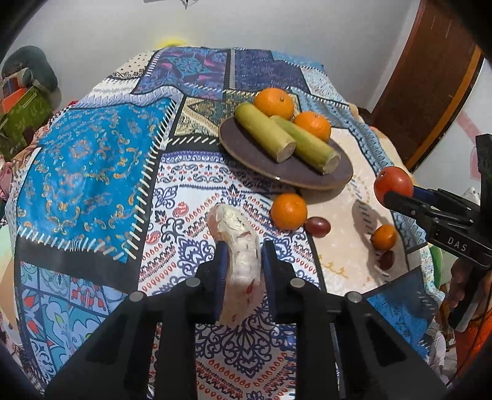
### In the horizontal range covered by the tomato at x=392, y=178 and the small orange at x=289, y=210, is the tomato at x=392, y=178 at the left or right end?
right

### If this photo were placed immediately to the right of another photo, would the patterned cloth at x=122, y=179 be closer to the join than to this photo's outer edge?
yes

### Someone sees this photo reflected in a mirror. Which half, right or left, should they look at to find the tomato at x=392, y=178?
left

